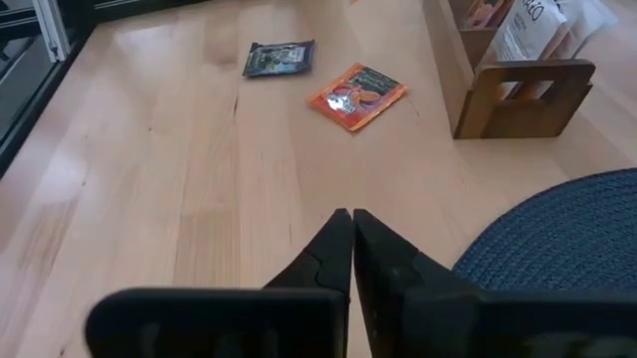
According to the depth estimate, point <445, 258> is 0.20 m from the camera.
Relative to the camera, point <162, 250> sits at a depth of 0.23 m.
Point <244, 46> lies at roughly 0.40 m from the camera.
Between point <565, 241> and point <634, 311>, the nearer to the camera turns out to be point <634, 311>.
